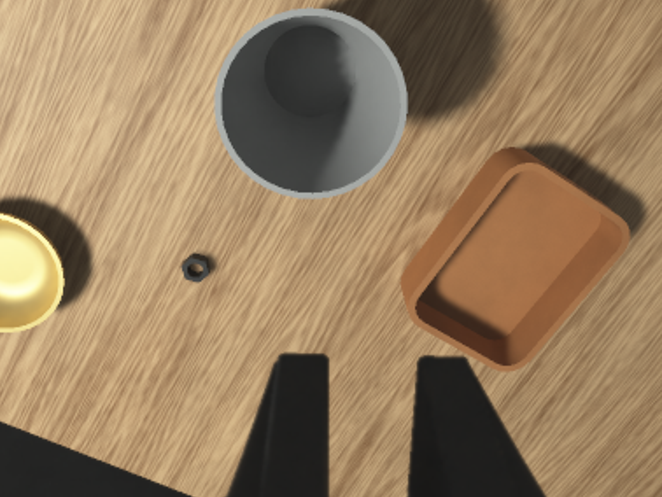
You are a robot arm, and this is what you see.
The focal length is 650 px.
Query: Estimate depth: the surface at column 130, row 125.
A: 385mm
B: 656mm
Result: A: 385mm
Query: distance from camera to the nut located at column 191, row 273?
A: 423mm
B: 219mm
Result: A: 423mm
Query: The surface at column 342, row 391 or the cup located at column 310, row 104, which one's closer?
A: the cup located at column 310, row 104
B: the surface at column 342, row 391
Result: A: the cup located at column 310, row 104
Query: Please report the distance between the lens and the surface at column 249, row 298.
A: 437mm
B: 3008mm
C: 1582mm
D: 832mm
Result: A: 437mm
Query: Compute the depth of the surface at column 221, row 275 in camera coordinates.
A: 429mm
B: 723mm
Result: A: 429mm
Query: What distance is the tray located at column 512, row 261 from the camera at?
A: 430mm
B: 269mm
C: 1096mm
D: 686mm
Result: A: 430mm
